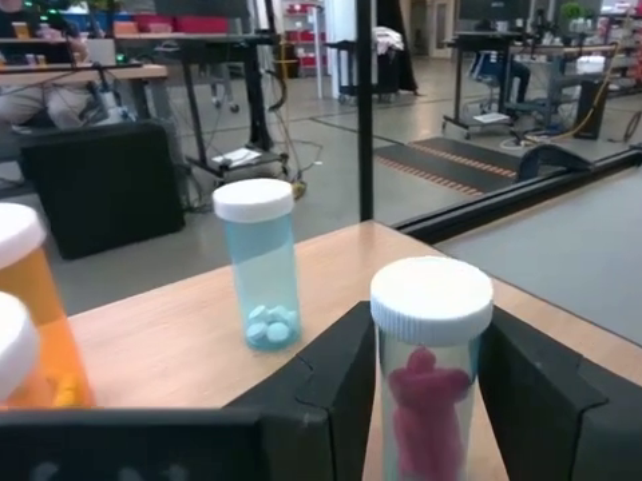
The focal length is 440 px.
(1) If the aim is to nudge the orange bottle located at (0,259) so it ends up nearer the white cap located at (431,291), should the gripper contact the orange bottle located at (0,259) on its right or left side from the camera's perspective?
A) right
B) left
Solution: B) left
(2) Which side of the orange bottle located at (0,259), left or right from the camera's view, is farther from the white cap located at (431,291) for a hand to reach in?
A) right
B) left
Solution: B) left
